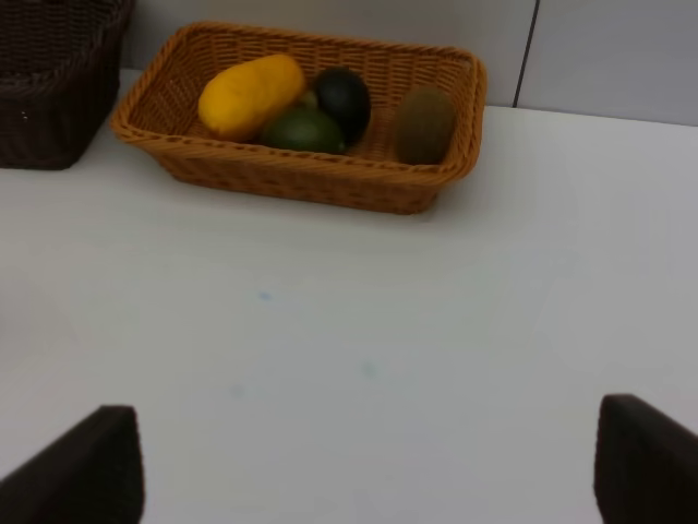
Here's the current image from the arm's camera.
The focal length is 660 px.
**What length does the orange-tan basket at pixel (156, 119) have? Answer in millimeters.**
296 mm

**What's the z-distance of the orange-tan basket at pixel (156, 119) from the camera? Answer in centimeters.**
58 cm

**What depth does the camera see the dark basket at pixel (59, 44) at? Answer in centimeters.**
67 cm

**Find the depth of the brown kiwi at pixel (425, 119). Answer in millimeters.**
558 mm

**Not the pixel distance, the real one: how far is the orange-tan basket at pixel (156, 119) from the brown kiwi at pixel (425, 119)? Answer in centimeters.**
23 cm

